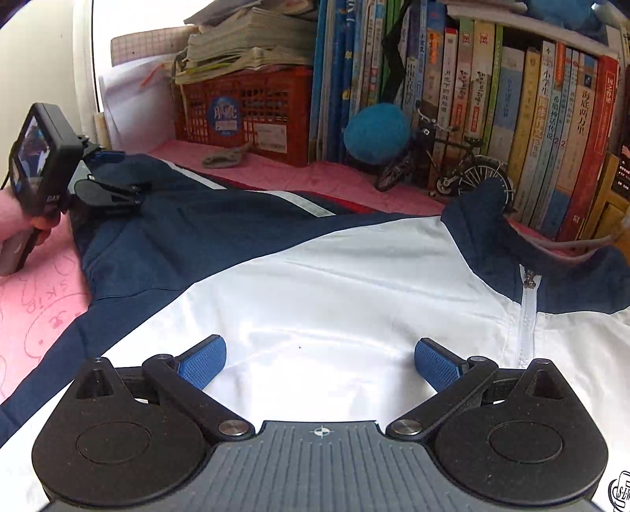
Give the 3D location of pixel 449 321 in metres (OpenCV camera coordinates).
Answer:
(0.072, 0.029, 0.154)

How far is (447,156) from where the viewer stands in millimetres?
300

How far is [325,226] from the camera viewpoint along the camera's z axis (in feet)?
0.71

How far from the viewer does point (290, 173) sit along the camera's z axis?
360 mm

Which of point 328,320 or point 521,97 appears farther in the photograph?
point 521,97

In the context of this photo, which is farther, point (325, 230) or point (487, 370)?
point (325, 230)

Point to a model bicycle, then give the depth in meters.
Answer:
(445, 166), 0.304 meters

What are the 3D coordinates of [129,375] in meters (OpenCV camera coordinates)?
(-0.060, 0.033, 0.073)

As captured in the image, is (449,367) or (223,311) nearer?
(449,367)

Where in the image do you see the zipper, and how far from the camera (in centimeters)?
(528, 307), 16.0 centimeters

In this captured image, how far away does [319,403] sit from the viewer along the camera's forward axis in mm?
119

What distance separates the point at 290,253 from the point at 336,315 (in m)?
0.06

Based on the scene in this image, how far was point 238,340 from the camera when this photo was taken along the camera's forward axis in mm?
146

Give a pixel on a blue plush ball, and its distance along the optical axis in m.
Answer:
(376,132), 0.290 m

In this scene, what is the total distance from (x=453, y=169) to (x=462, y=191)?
0.03 m

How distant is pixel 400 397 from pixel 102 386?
119 millimetres

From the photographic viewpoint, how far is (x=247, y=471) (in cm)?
4.3

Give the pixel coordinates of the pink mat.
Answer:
(36,315)

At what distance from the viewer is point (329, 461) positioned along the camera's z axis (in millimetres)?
47

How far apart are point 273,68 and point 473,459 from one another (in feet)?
1.29

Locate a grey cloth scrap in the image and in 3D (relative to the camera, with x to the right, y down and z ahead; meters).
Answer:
(225,158), at (-0.140, -0.161, 0.388)

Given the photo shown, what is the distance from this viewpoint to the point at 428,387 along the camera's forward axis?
0.412 feet

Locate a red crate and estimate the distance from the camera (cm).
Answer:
(252, 114), 39.3 cm
